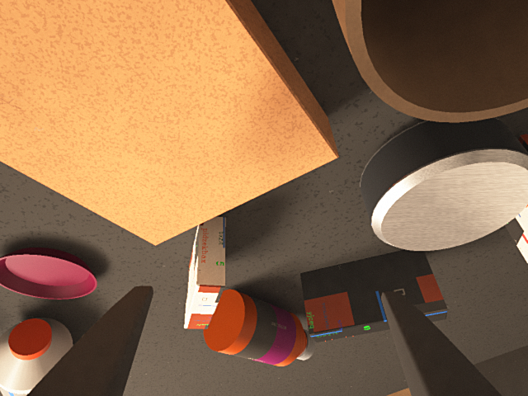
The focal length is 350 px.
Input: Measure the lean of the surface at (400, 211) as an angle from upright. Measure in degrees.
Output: Approx. 90°
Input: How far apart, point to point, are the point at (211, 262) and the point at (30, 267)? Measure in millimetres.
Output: Approx. 153 mm
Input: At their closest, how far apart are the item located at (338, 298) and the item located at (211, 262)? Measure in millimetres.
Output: Approx. 78 mm
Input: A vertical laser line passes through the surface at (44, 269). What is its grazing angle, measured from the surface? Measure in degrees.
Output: Approx. 90°
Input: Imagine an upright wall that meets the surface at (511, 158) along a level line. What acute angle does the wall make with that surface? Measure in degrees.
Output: Approx. 46°
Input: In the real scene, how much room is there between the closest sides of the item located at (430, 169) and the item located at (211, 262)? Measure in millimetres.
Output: Approx. 88 mm
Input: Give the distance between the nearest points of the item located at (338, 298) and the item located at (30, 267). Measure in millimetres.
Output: Approx. 162 mm
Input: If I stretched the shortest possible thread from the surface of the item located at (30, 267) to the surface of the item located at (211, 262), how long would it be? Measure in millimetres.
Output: Approx. 68 mm
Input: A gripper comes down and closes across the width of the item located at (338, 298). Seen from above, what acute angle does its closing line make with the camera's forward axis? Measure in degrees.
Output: Approx. 20°
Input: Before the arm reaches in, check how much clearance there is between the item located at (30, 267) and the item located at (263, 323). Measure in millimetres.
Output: Approx. 98 mm
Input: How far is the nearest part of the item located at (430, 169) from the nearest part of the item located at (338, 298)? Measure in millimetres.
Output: Approx. 53 mm
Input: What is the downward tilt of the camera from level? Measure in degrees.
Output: Approx. 39°
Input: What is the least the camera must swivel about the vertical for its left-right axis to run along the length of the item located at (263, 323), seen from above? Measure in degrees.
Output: Approx. 48°
